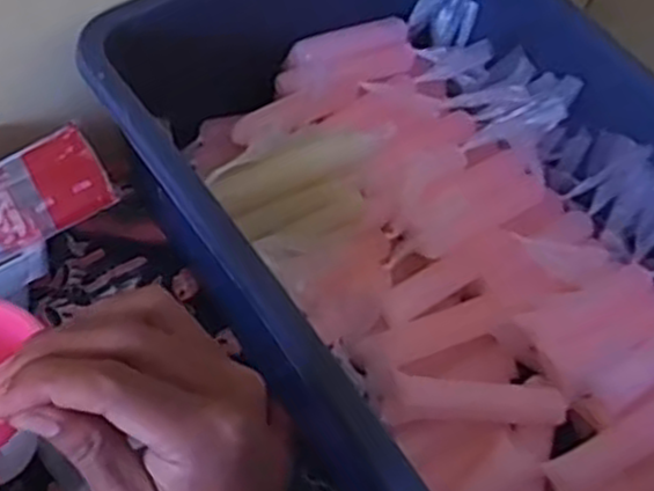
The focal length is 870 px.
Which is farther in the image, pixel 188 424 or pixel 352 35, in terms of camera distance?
pixel 352 35

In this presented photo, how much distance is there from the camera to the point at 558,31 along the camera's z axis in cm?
68.1

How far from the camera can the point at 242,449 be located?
31.3cm

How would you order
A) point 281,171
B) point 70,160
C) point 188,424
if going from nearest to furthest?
point 188,424
point 70,160
point 281,171

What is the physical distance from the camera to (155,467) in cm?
31.9

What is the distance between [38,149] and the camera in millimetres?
530

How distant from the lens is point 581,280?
0.643 metres

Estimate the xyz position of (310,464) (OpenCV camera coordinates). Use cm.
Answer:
(-1.2, 14.2, 56.5)

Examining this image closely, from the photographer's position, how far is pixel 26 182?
52.0cm

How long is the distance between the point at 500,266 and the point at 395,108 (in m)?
0.141

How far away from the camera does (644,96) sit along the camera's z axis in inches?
25.70

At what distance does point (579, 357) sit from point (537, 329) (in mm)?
31

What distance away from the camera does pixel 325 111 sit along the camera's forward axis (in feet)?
2.213

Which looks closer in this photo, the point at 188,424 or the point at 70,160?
the point at 188,424

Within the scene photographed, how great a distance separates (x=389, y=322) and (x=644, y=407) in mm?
166

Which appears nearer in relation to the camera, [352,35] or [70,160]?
[70,160]

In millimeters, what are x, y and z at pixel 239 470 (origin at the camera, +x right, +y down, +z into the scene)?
(-33, 82, 314)

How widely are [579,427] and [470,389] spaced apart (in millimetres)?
85

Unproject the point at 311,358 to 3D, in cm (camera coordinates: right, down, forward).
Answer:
(-0.9, 6.0, 46.2)

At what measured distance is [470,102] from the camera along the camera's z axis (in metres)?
0.693

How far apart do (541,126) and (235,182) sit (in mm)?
236

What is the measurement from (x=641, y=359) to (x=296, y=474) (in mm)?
235

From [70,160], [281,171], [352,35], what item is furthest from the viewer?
[352,35]
